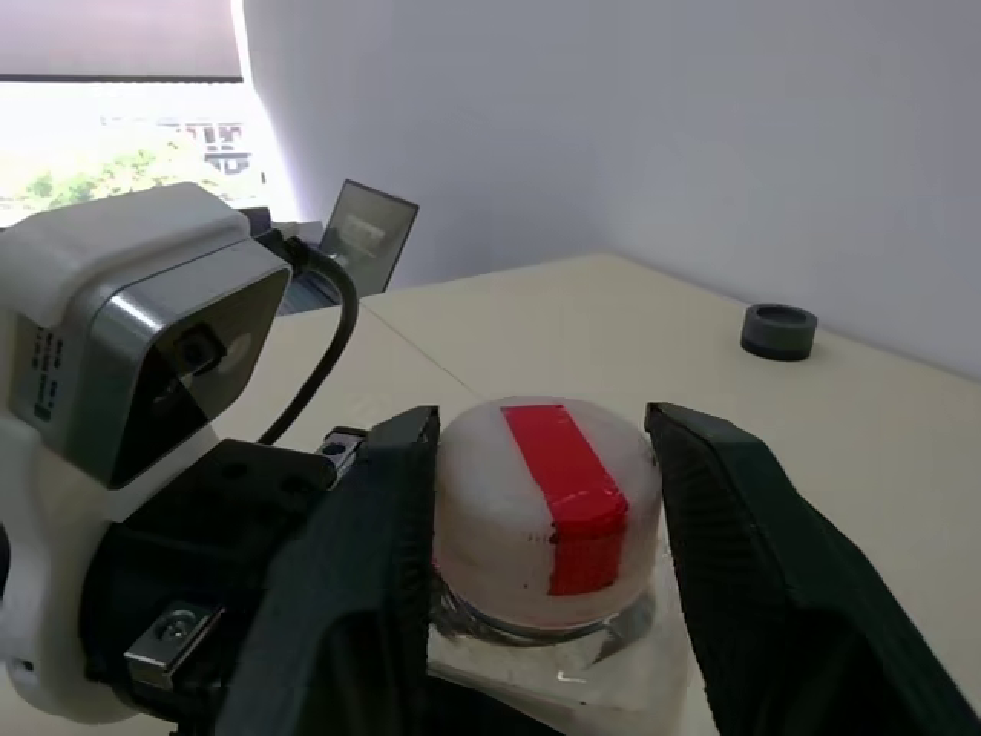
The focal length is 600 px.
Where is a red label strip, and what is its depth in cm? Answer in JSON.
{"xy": [587, 505], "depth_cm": 8.6}
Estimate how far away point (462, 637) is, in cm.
10.3
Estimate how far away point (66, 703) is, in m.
0.12
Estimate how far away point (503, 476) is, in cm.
9.2
